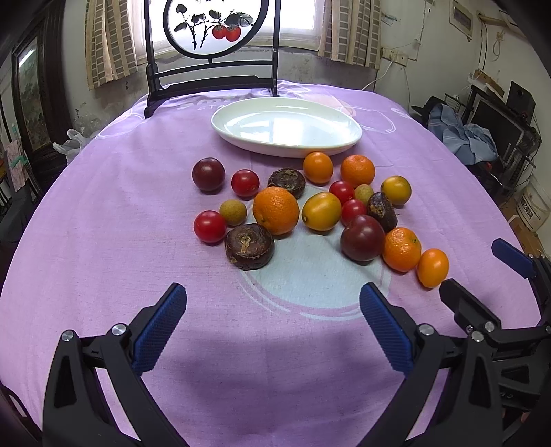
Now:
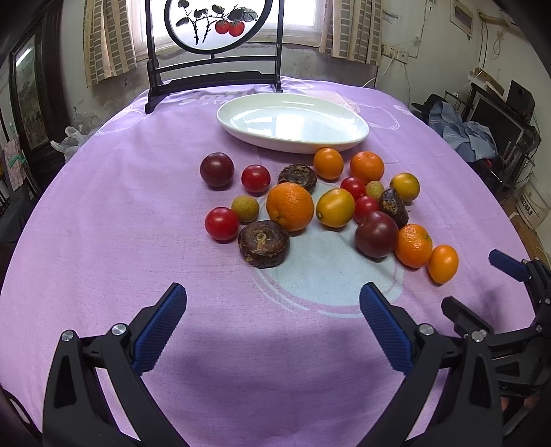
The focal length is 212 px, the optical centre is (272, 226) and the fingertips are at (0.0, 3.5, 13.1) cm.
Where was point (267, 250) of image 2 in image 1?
[250, 252]
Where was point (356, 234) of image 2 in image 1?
[341, 238]
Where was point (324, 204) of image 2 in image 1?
[309, 207]
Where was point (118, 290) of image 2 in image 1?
[112, 289]
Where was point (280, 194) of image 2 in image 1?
[264, 198]
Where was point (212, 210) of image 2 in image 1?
[200, 214]
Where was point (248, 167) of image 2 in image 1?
[238, 172]
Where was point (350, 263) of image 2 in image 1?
[335, 266]
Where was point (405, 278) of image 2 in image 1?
[392, 282]
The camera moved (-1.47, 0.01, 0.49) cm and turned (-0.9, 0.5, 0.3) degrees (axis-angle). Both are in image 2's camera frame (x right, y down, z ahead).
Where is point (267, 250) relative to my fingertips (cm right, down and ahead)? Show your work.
In image 1: (250, 252)
Lens distortion: small
Corrected for the turn = (250, 252) rotated by (0.9, -0.5, -0.3) degrees = (248, 249)
Shift in x = 248 - 267 = -19 px
Pixels from centre = 248 - 272 = -24 px
Depth = (focal length * move right - pixels from centre * move ahead) / shift = (212 * (-1.47) - (-24) * 0.49) / (-19) = (-311.64 - (-11.76)) / (-19) = -299.88 / (-19) = 15.8 cm
Right of the camera = (x - centre x) * depth / focal length = (267 - 272) * 15.8 / 212 = -0.4 cm
Down from the camera = (y - centre y) * depth / focal length = (250 - 226) * 15.8 / 212 = 1.8 cm
From the fingertips = (right, down, depth) - fingertips = (-0.4, 1.8, 15.8) - (0.0, 3.5, 13.1) = (-0.4, -1.7, 2.7) cm
Would the fingertips close on that exact spot? no
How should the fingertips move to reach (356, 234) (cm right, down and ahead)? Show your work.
In image 1: (341, 238)
Lens distortion: too large to triangulate
Estimated depth ≈ 17.9 cm
Right of the camera ≈ 7.5 cm
Down from the camera ≈ 0.7 cm
From the fingertips = (right, down, depth) - fingertips = (7.5, 0.7, 17.9) - (0.0, 3.5, 13.1) = (7.5, -2.8, 4.8) cm
Would the fingertips close on that exact spot? no
